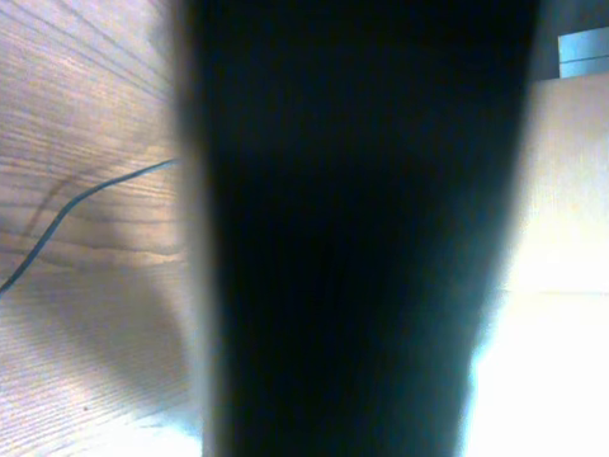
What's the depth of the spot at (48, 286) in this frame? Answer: Close to 14.0 inches.
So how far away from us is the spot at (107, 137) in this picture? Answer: 16.4 inches.
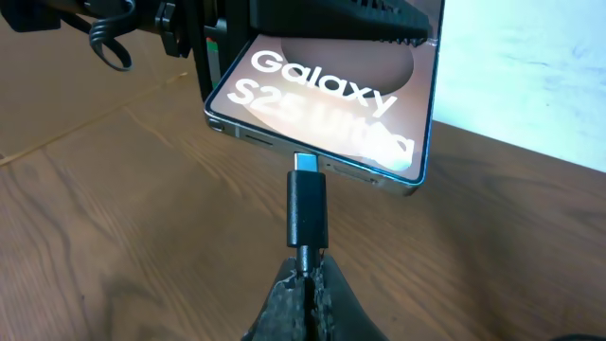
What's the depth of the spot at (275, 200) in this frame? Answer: Close to 19.3 inches.
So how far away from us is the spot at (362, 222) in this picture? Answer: 17.2 inches.
